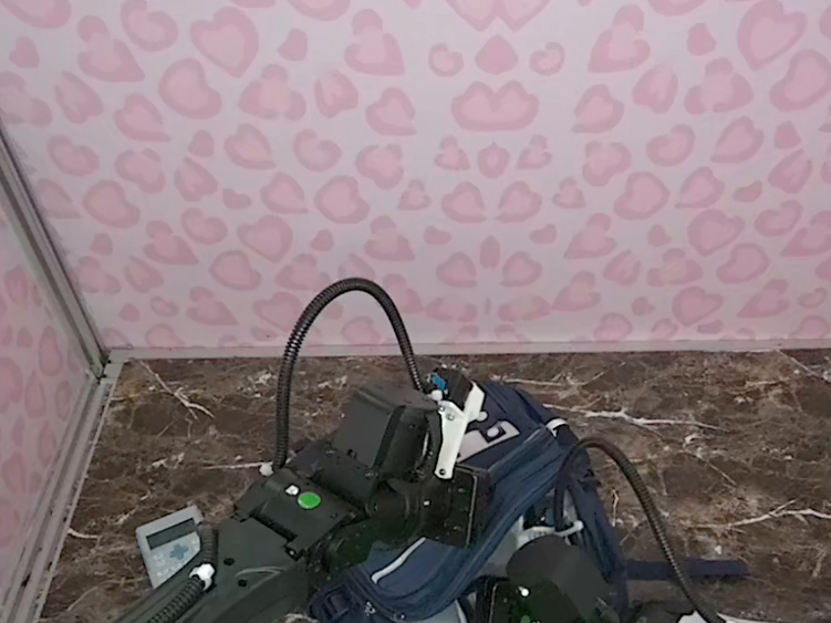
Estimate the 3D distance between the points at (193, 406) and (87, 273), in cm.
23.4
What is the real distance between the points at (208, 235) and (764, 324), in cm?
81.6
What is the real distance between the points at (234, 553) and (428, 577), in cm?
28.3
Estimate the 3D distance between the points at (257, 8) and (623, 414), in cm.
68.1
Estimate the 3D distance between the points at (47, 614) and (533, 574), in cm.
62.4
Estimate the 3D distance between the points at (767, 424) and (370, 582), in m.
0.630
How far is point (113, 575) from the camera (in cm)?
99.5
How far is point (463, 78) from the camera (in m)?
0.956
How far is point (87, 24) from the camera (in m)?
0.903
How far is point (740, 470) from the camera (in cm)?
109.1
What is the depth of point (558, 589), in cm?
66.7
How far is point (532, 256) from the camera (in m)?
1.147
